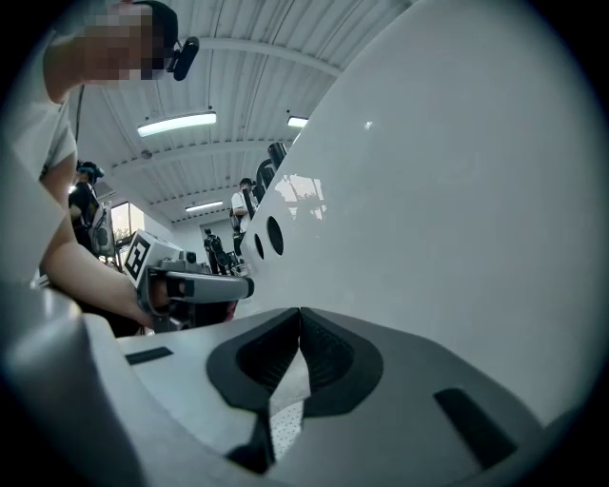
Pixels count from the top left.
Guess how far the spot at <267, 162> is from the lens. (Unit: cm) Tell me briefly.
The spot at <267, 162> sits 60.0cm from the camera.
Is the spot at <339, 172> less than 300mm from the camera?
Yep
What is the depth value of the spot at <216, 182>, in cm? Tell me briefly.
In camera coordinates, the spot at <216, 182> has a depth of 361.7cm.
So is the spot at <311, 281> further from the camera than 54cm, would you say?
Nope
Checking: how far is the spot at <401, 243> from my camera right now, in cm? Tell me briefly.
Along the camera's viewing axis, the spot at <401, 243> is 11.4cm out.
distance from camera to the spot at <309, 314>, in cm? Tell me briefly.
The range from the camera to the spot at <309, 314> is 9.3cm.
